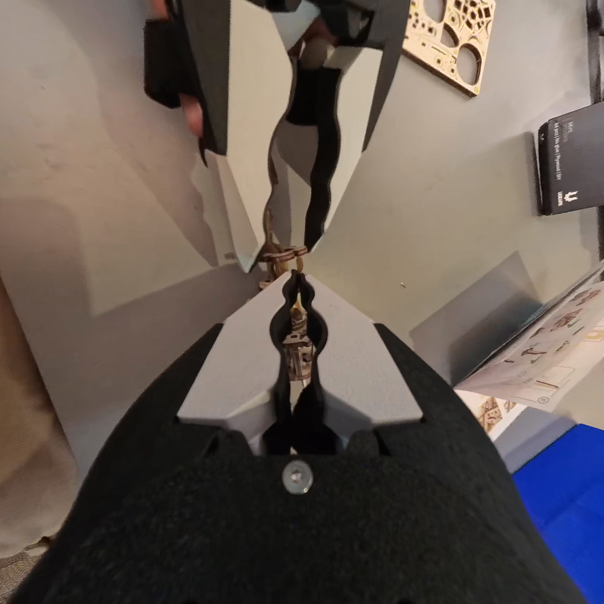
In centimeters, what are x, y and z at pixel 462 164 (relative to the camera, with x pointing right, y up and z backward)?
(15.6, 13.3, -24.6)

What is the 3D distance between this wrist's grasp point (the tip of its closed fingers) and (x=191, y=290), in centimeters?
7.9

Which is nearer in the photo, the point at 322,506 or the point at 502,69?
the point at 322,506

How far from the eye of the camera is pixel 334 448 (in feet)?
0.60

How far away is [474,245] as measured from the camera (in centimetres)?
25.8

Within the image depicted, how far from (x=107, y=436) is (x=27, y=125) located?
18.7 cm

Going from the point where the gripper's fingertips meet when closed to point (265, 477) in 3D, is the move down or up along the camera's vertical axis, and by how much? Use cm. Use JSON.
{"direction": "down", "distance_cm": 4.9}

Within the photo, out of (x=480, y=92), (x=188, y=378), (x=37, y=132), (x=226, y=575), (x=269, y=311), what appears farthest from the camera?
(x=480, y=92)

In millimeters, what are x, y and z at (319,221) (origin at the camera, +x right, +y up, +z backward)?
(10, 48, -152)

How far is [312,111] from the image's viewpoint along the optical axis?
0.13 m

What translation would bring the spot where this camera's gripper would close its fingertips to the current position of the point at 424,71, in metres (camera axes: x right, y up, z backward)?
(0.109, 0.189, -0.072)

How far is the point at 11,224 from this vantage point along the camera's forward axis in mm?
141

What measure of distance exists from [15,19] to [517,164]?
0.41m

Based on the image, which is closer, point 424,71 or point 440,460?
point 440,460

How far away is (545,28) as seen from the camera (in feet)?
0.89

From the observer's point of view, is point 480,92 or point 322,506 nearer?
point 322,506

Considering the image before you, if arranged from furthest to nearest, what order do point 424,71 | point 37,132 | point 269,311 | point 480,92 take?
point 480,92, point 424,71, point 37,132, point 269,311

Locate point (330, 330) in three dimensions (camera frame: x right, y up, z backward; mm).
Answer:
(10, -11, -93)

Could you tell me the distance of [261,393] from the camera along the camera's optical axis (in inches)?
2.75

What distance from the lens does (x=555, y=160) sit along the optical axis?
0.850ft

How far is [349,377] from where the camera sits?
7.5 cm

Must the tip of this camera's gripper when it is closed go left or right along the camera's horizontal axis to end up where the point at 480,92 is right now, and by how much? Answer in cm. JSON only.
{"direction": "right", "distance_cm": 17.5}

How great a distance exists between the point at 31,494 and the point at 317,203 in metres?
0.29

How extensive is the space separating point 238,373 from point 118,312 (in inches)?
5.11

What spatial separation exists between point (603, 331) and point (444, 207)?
16.5 centimetres

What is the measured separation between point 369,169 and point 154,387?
21.9 cm

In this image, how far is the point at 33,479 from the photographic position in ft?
0.59
